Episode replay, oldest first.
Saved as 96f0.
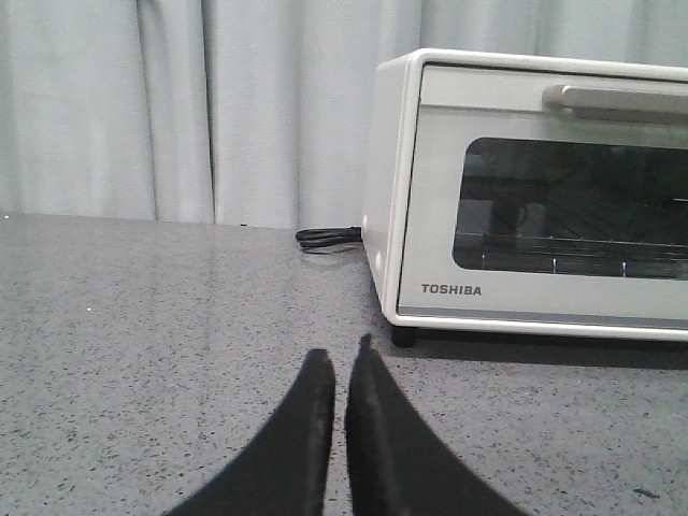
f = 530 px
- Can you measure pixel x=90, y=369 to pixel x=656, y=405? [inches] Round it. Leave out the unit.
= 14
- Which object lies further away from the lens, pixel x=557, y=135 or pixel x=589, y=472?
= pixel x=557, y=135
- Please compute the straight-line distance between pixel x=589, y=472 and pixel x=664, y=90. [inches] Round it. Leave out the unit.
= 9
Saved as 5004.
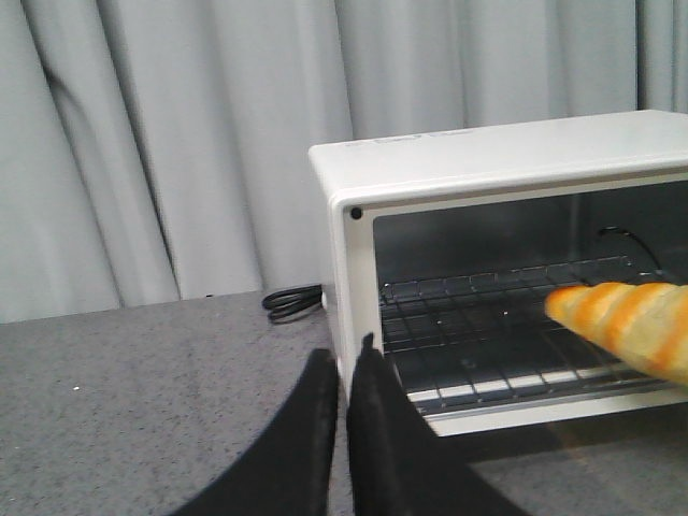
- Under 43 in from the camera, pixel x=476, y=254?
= Yes
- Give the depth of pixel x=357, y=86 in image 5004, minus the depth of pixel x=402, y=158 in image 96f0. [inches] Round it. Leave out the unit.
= 13
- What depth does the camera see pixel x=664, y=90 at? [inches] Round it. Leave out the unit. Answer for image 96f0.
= 13
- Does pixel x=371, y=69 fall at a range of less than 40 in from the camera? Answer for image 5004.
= Yes
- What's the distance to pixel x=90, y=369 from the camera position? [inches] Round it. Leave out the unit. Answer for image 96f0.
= 13
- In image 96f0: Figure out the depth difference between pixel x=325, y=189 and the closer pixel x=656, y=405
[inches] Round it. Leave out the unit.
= 14
